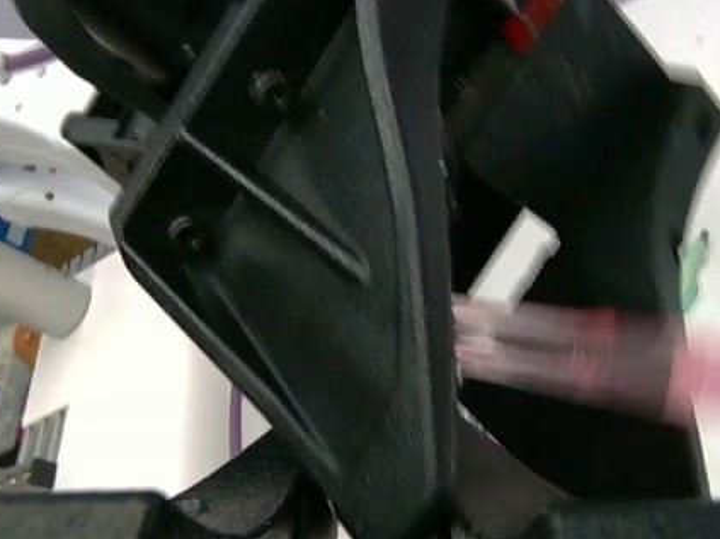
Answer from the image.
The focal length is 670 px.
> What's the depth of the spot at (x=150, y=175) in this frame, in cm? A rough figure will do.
11
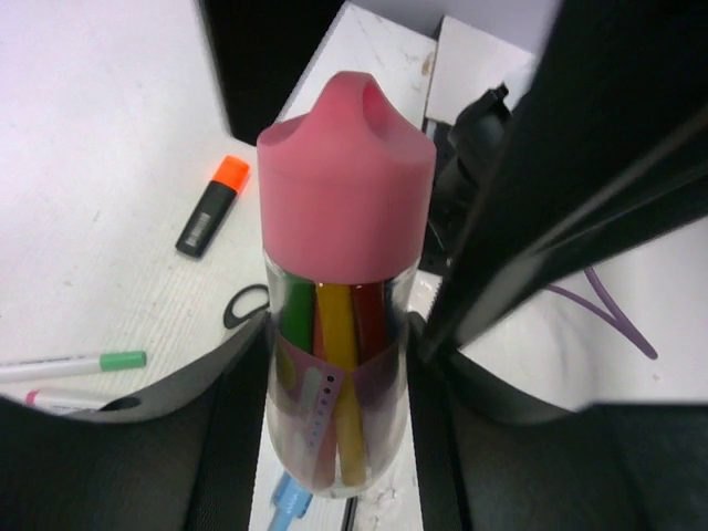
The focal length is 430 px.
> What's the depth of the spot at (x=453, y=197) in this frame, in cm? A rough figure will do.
43
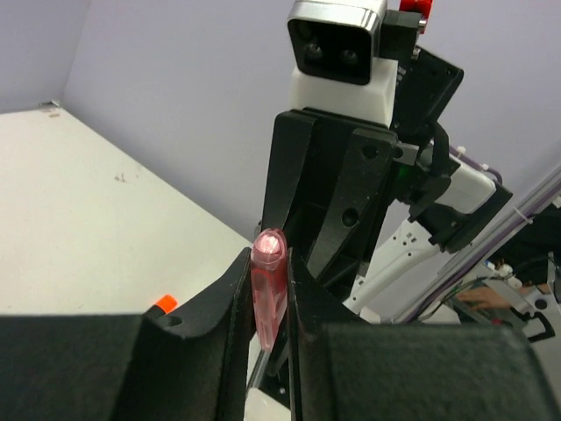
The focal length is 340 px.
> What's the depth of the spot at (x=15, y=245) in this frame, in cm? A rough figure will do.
50
